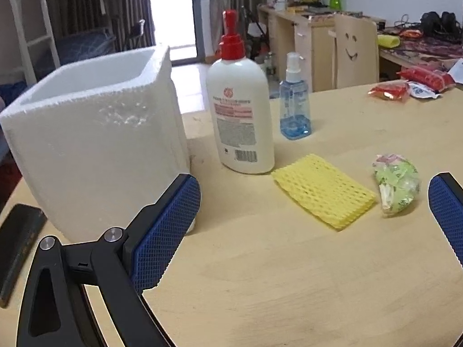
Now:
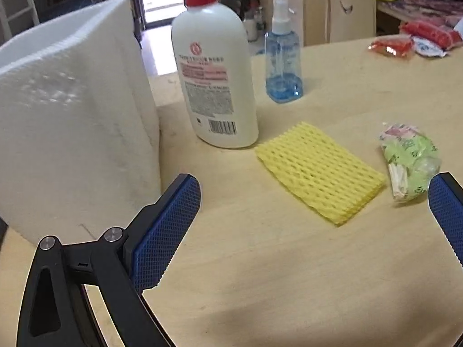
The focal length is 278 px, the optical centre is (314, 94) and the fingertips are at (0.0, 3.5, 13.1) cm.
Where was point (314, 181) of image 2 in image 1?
[319, 197]
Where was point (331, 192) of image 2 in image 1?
[333, 205]
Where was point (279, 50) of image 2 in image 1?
[292, 95]
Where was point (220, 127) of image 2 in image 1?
[244, 156]
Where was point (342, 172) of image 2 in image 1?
[342, 191]
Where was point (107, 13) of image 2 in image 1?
[160, 59]
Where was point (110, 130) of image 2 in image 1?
[169, 151]
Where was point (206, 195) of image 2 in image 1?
[231, 208]
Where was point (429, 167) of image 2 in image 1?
[411, 185]
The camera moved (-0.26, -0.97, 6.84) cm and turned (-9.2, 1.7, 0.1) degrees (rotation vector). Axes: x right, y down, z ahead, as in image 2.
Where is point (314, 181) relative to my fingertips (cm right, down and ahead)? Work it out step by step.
In image 1: (319, 197)
Lens distortion: too large to triangulate
Depth by eye ≈ 22.2 cm
Right of the camera ≈ 0.0 cm
Down from the camera ≈ 7.2 cm
Offset = (right, down, depth) - fingertips = (0.0, 7.2, 22.2) - (0.0, 3.5, 13.1) = (0.0, 3.7, 9.1) cm
Between the fingers? no
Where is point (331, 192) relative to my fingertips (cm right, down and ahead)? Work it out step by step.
In image 1: (333, 205)
Lens distortion: too large to triangulate
Depth by eye ≈ 21.0 cm
Right of the camera ≈ 1.4 cm
Down from the camera ≈ 7.8 cm
Offset = (right, down, depth) - fingertips = (1.4, 7.8, 21.0) - (0.0, 3.5, 13.1) = (1.4, 4.3, 7.9) cm
Between the fingers? no
